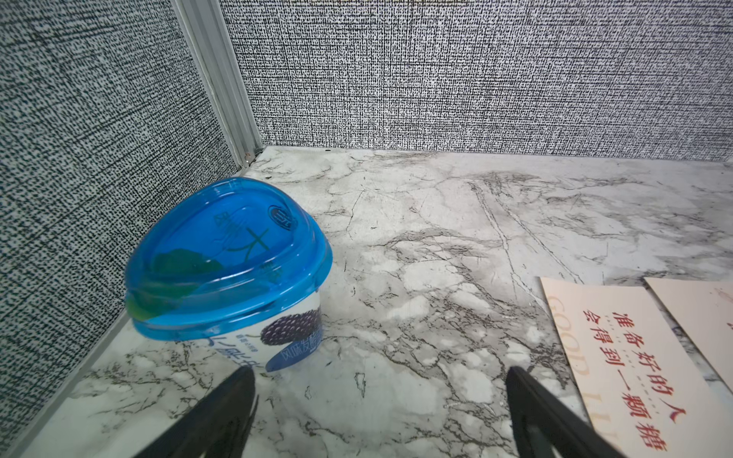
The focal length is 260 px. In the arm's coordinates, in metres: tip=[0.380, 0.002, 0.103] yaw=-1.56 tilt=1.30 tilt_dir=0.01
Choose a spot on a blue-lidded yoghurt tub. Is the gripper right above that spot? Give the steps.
Blue-lidded yoghurt tub: at (228, 258)
Where the gripper would land: (374, 439)
Gap right in the image ~ -0.075 m
Gap up in the image ~ 0.053 m
Image right, in the arm's axes = (cos(yaw), sin(yaw)) = (cos(-1.56), sin(-1.56)) = (0.011, -1.000)
Image up, in the arm's axes = (-sin(yaw), cos(yaw)) = (1.000, 0.011)
Move = gap right * image right + gap up * image up = -0.075 * (0.011, -1.000) + 0.053 * (1.000, 0.011) = (0.052, 0.076) m
New position = tip + move = (0.380, 0.002) + (0.052, 0.076) = (0.432, 0.078) m
Distance to move = sqrt(0.052**2 + 0.076**2) = 0.092 m
Lined up (within 0.02 m)? 0.092 >= 0.02, so no
